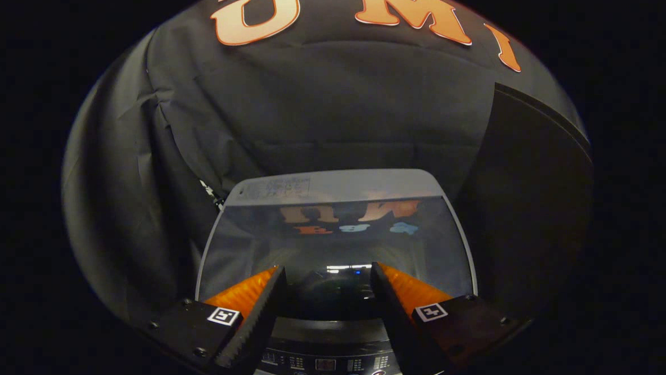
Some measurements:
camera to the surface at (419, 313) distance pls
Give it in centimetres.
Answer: It's 6.2 centimetres away.
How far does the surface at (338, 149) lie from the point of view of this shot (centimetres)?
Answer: I'd say 59.7 centimetres.
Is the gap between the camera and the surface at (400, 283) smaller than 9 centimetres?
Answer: No.
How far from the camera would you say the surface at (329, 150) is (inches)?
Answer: Somewhere near 23.6 inches.
